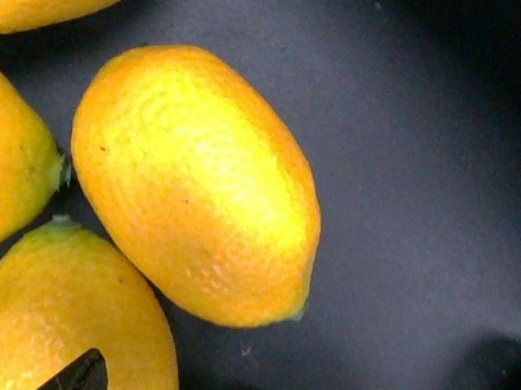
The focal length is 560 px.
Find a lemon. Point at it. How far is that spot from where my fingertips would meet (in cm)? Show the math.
Where the fingertips would meet: at (331, 373), depth ≈ 10.0 cm
Lemon: at (197, 181), depth ≈ 12.3 cm
Forward = object depth - fingertip depth = 12.3 - 10.0 = 2.3 cm
Right of the fingertips ≈ -2.8 cm
Down from the fingertips ≈ -3.8 cm
Total distance = √(forward² + right² + down²) = √(2.3² + (-2.8)² + (-3.8)²) = 5.3 cm
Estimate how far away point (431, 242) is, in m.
0.192
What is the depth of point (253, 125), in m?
0.128
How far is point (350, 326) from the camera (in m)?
0.190
